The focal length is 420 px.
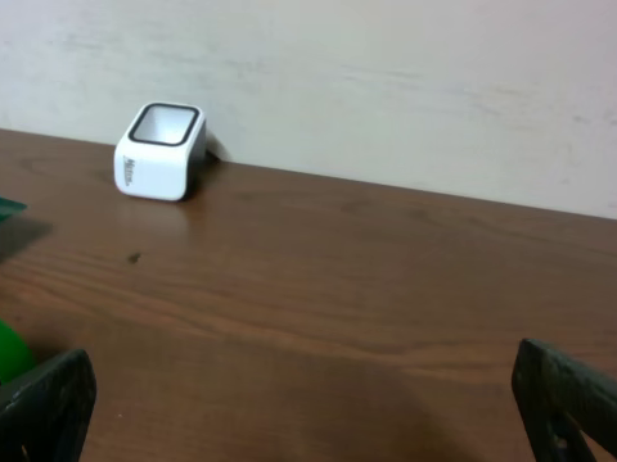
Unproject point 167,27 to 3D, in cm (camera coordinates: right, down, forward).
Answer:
(-18.9, -27.3, 54.9)

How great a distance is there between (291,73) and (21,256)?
385mm

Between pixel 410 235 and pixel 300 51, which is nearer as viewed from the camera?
pixel 410 235

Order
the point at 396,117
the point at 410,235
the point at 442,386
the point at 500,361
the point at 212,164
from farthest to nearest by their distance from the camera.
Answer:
the point at 212,164 → the point at 396,117 → the point at 410,235 → the point at 500,361 → the point at 442,386

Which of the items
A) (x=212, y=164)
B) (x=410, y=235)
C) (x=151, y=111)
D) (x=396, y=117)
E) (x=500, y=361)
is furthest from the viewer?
(x=212, y=164)

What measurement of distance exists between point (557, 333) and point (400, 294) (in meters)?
0.14

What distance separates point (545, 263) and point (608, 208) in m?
0.21

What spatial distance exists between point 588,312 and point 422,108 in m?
0.31

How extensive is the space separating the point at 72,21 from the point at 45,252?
0.36 metres

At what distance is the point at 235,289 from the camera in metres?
0.37

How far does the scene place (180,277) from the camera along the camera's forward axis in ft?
1.25

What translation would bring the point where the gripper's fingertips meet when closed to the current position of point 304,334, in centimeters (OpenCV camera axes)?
(-0.1, 4.9, 24.1)

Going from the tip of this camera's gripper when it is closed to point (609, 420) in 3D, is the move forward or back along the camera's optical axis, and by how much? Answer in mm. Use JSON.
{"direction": "back", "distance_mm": 26}

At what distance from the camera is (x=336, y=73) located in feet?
1.81

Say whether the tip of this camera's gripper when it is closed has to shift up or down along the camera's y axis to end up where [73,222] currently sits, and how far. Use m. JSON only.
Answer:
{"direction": "up", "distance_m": 0.043}

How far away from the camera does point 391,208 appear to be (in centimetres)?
54.7

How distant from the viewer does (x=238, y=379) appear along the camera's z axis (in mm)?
292

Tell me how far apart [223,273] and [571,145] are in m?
0.49

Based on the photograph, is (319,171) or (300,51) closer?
(300,51)

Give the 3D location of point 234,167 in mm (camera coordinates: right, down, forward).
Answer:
(-109, -93, 609)

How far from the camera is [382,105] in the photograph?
56.6 cm

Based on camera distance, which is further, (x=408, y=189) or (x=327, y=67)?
(x=408, y=189)

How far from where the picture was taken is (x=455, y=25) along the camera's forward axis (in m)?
0.51

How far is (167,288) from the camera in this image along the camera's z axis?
1.198 feet

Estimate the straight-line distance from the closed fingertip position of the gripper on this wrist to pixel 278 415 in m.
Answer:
0.20

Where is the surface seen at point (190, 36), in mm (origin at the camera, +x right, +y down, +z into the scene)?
(-158, -262, 552)

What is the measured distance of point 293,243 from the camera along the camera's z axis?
0.45 m
